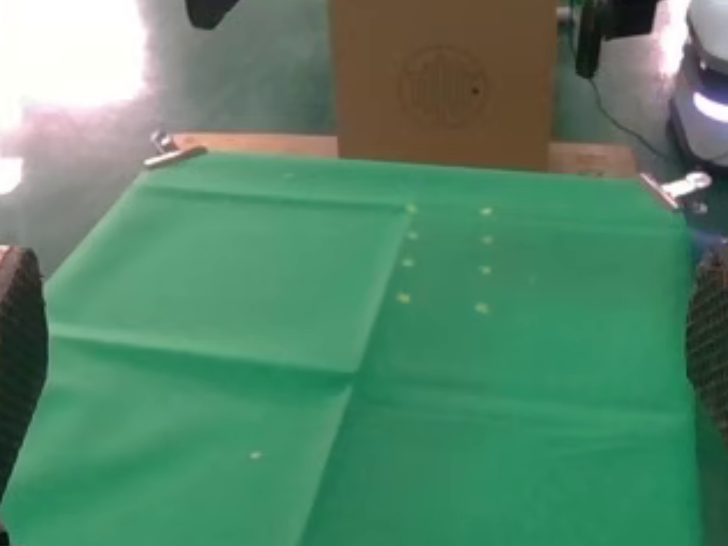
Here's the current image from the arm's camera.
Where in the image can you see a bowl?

No bowl in this image.

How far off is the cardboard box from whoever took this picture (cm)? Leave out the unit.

188.9

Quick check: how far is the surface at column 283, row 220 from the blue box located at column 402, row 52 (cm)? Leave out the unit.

Can't see any blue box.

